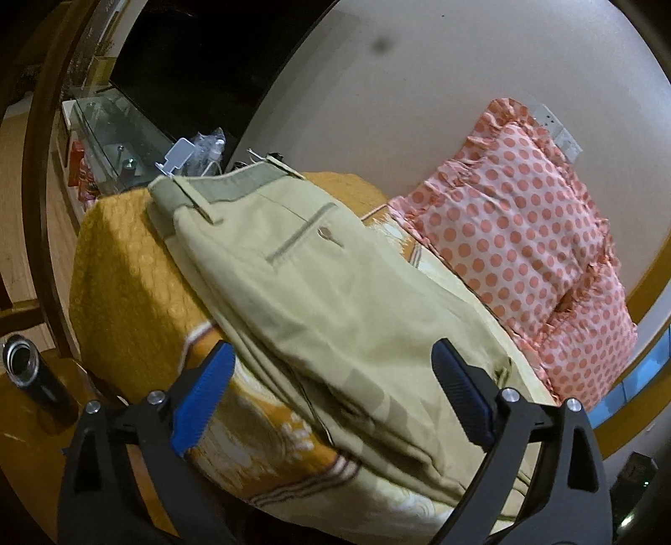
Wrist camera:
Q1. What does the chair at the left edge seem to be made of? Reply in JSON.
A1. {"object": "chair", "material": "wood"}

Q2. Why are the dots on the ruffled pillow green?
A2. They aren't green; they're coral pink.

Q3. Distance of the buttoned back pocket @ (302, 239) from the lens in cm?
A3. The camera is separated from the buttoned back pocket @ (302, 239) by 19.0 cm.

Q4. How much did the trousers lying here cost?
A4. The photo doesn't show what they cost, so I can't tell.

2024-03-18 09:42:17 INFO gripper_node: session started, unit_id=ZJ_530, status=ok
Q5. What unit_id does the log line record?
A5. ZJ_530

